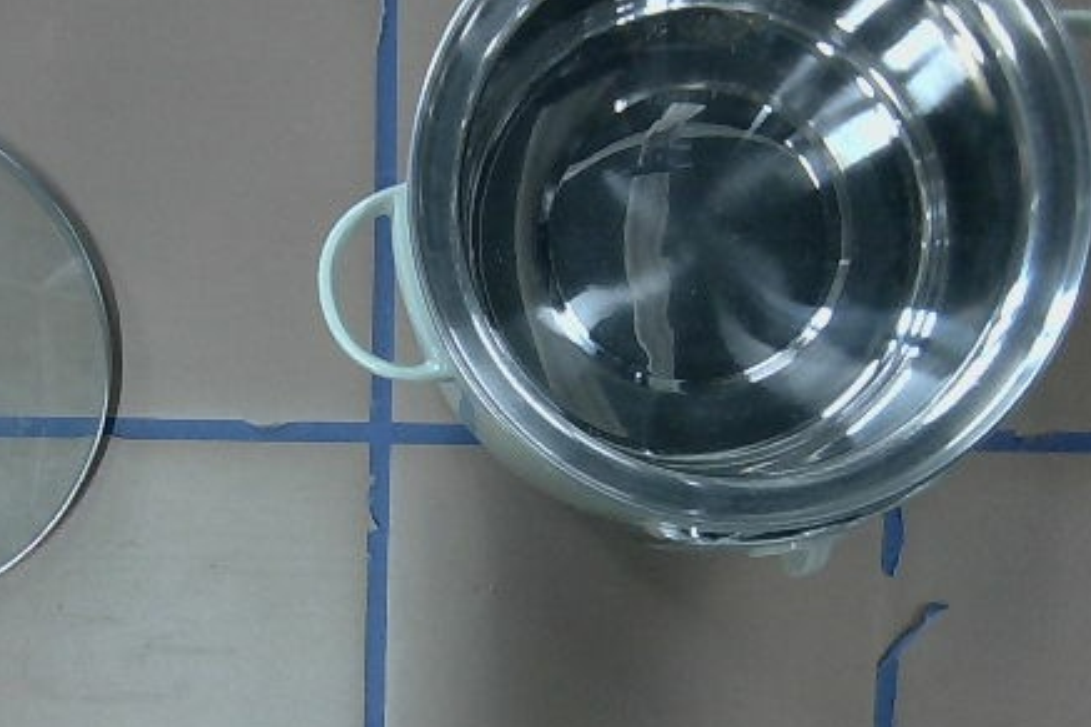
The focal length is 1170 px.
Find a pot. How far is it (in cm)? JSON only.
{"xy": [747, 201], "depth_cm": 49.3}
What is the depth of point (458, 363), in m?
0.411
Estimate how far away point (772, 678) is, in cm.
55.1
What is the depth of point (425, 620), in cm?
55.4
